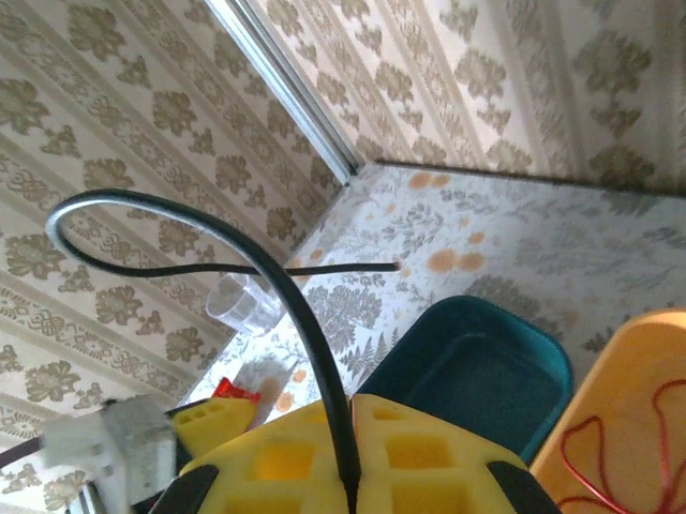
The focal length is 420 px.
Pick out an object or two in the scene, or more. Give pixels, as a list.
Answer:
- black cable [279,281]

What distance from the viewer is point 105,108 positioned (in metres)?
0.578

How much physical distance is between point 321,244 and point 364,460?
0.670m

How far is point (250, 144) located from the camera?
0.731 m

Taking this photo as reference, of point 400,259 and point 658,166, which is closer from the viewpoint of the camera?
point 658,166

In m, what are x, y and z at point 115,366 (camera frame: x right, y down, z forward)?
(-0.372, 0.178, 0.669)

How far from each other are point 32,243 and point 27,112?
0.170 meters

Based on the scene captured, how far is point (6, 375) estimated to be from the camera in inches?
22.68

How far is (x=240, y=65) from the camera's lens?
0.687m

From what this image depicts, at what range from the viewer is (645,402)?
1.159 feet

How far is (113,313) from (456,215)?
0.545 metres

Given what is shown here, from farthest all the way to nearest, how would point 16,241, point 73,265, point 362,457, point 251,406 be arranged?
point 73,265, point 16,241, point 251,406, point 362,457

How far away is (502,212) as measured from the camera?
56.2 cm

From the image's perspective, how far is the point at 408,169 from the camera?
0.724m

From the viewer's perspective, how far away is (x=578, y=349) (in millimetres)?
410

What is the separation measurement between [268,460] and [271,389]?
54.9 centimetres

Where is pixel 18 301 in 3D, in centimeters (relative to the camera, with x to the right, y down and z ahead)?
(-44.7, 6.1, 56.5)

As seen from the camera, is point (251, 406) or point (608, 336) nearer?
point (251, 406)
